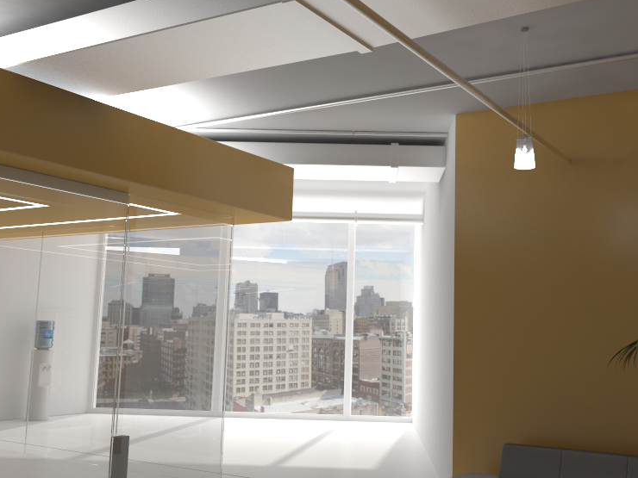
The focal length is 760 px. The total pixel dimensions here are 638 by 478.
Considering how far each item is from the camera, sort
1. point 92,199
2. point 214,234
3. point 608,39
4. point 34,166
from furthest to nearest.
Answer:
1. point 214,234
2. point 92,199
3. point 34,166
4. point 608,39

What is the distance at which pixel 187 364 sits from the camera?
894 centimetres

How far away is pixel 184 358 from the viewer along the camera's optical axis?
889 centimetres

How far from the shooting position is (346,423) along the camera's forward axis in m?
16.2

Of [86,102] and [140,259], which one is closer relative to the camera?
[86,102]

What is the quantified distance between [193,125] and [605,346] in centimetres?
568

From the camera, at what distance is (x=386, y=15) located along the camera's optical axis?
5238 millimetres

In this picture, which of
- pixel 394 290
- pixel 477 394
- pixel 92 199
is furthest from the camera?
pixel 394 290

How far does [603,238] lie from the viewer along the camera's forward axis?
7.95m

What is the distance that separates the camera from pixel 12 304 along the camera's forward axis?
7.11 metres

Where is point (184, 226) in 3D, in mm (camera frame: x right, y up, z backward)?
(-1570, 142, -8988)

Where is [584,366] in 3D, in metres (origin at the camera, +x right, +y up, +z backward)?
(2.78, -1.34, -7.91)

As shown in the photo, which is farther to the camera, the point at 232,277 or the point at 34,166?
the point at 232,277

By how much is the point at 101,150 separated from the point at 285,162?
3.38 meters

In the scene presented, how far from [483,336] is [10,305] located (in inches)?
193

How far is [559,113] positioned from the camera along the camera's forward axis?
8.38 m

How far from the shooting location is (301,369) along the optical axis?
55.2 ft

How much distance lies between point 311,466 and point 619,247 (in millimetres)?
5346

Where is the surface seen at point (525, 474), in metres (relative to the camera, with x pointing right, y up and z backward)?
(2.08, -2.37, -7.65)

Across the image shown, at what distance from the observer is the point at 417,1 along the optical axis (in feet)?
16.4

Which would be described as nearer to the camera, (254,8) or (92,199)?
(254,8)

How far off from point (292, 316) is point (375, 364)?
211 cm

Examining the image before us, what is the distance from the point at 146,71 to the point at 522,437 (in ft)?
17.6
